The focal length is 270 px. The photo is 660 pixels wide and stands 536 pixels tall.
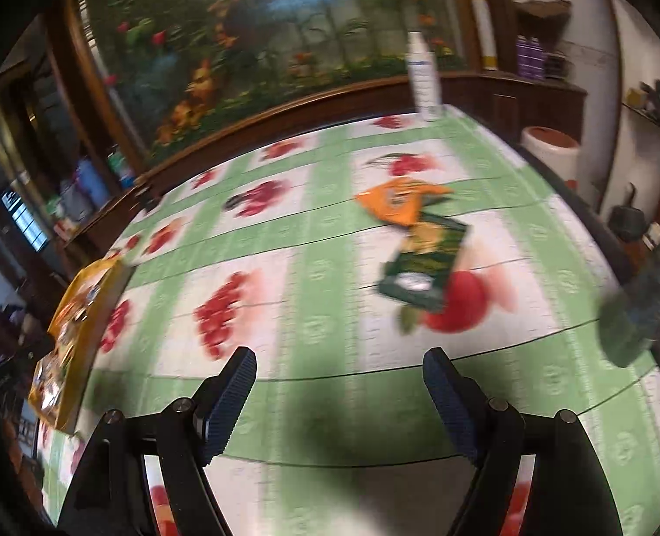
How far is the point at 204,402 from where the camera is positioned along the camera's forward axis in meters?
0.071

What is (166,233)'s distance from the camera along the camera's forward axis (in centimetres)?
41.1

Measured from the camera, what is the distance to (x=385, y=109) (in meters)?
1.026

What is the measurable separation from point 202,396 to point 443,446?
0.400 ft

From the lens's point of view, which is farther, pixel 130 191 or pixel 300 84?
pixel 130 191

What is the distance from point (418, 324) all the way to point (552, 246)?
0.144 m

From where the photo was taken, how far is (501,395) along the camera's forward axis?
0.386 ft

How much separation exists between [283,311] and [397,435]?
12.8 centimetres

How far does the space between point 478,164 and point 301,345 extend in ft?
0.952

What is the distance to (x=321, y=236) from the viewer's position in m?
0.263

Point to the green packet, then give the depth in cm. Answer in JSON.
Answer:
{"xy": [423, 265], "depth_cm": 18.9}

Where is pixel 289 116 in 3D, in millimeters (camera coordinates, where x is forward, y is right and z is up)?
(1048, -184, 673)

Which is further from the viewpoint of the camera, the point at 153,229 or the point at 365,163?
the point at 153,229

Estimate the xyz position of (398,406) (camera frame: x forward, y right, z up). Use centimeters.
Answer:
(13.6, 3.9, -7.9)

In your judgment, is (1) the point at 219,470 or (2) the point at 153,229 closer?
(1) the point at 219,470

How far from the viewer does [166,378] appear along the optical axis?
19.7cm

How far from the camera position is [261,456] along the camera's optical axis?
0.134 metres

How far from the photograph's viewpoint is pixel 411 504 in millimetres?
93
